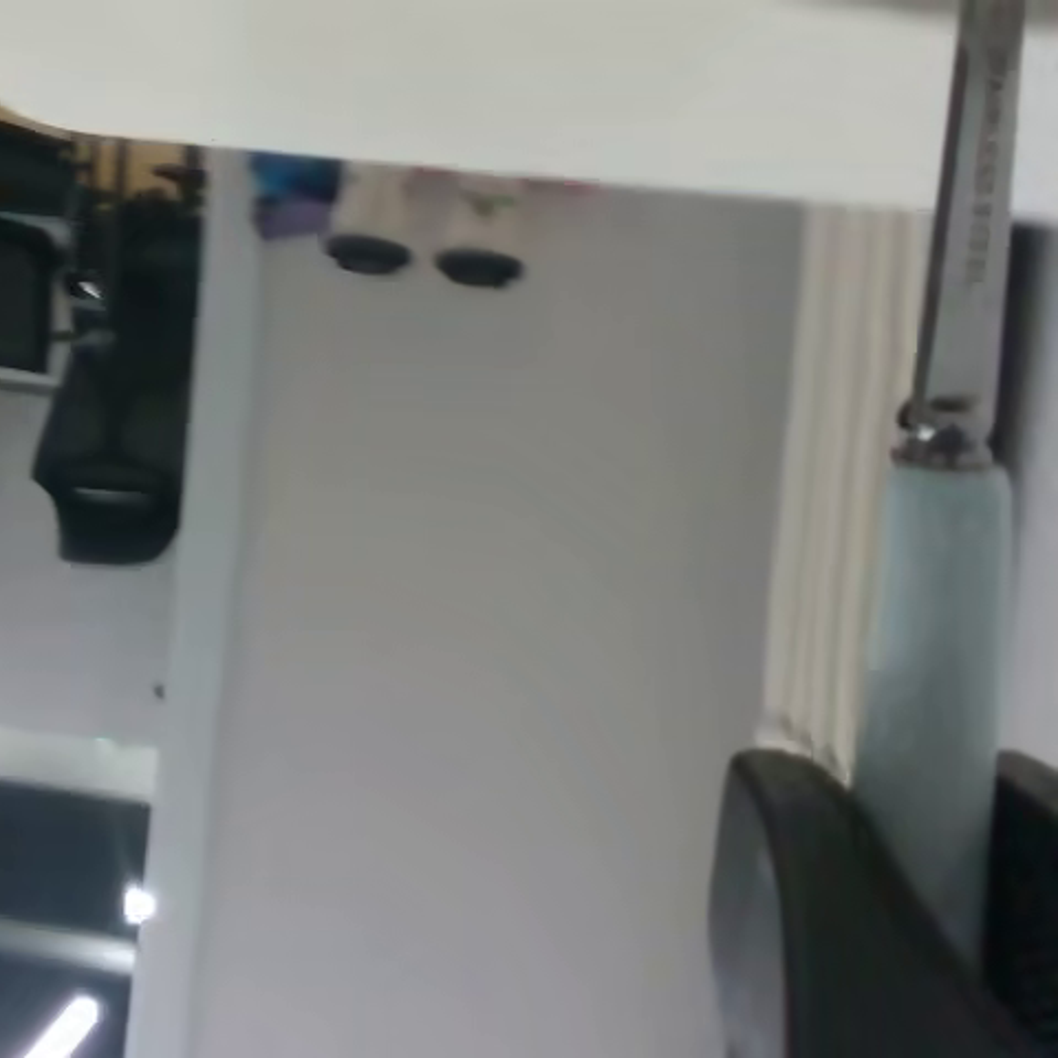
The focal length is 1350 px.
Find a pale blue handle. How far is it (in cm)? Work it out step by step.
Location: (929, 739)
Edges: (915, 886), (950, 469)
Size in the image = √((950 − 915)² + (886 − 469)²) = 418 px
Real size ≈ 3.3 cm
Depth = focal length × real size / size in the image = 1350 × 3.3 / 418 = 10.7 cm
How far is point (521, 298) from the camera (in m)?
1.49
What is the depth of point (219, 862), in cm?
165.8
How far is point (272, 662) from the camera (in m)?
1.62
